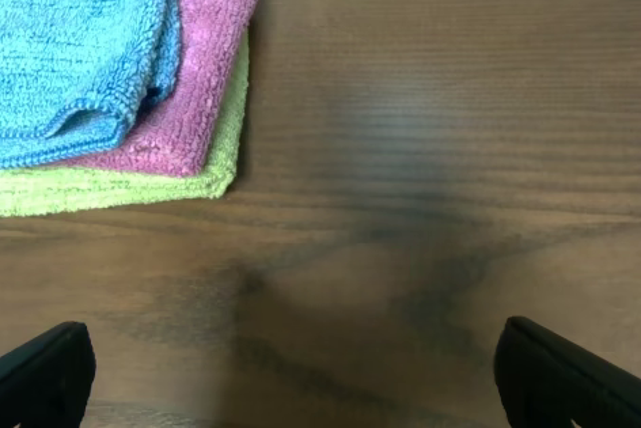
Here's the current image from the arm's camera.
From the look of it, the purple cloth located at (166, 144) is 7 inches from the camera.
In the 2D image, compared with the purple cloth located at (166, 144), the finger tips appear lower.
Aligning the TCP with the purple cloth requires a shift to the left.
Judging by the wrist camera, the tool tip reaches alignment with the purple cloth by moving up.
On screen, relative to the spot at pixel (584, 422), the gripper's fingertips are higher.
